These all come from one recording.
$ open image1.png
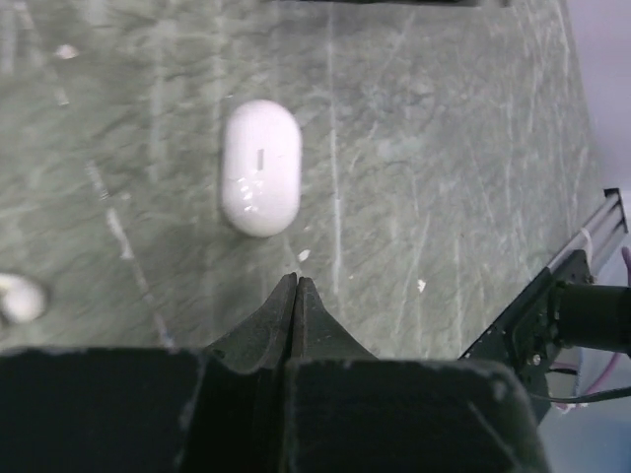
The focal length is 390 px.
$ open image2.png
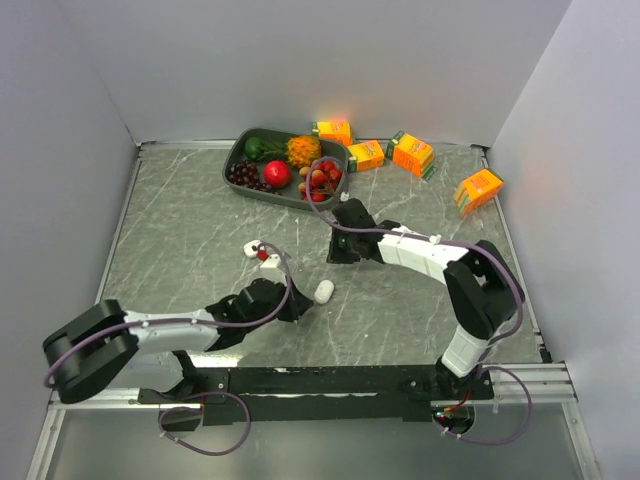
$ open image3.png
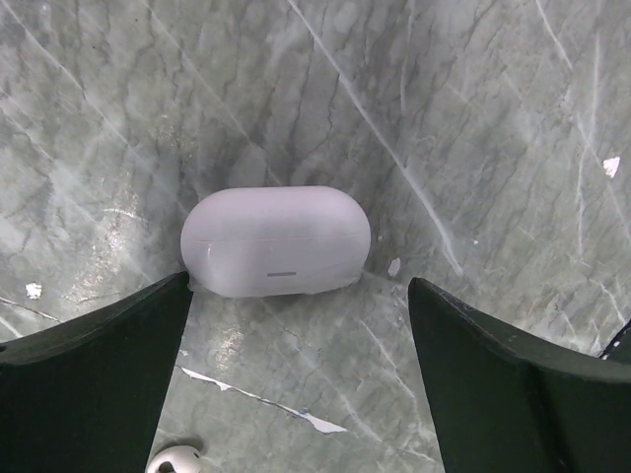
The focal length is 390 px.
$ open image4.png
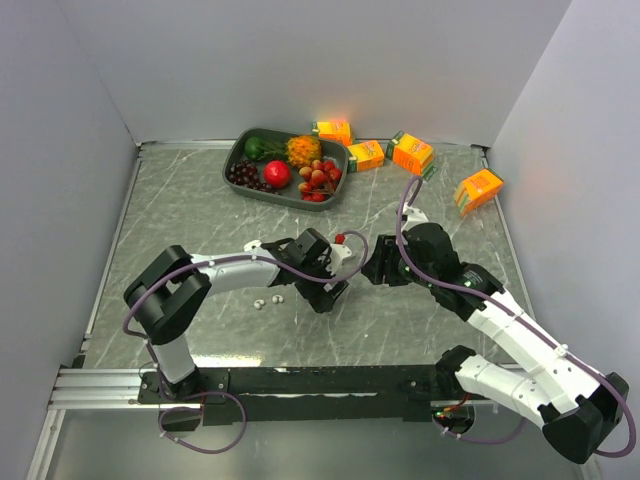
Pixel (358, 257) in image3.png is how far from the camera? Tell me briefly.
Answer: Around 14.4 centimeters.
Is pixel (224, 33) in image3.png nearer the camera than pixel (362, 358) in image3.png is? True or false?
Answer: true
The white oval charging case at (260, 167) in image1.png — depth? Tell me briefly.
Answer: It's about 17.8 centimeters away.
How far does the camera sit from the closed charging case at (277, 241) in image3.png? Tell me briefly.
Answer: 13.1 centimeters, roughly.
